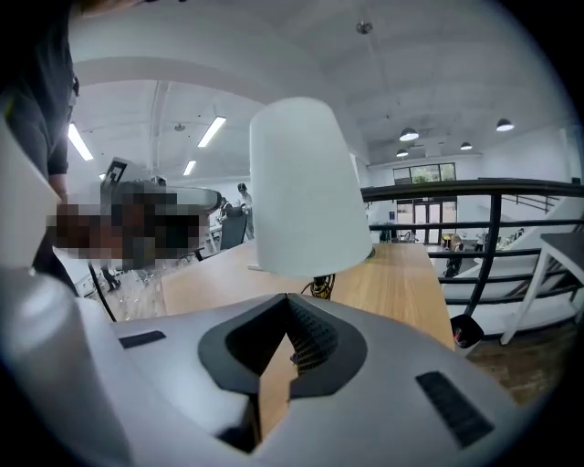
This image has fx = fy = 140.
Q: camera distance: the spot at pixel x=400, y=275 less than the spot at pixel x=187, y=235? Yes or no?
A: No.
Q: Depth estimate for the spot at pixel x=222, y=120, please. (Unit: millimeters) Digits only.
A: 2071
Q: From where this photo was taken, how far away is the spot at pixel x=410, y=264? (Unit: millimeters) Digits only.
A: 397
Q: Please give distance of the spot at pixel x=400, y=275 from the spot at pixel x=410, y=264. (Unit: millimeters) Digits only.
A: 80
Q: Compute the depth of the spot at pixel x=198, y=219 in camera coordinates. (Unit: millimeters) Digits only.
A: 176
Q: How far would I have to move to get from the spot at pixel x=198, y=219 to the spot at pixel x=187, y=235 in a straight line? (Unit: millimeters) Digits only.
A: 31
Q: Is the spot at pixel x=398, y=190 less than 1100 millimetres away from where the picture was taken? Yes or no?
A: Yes.
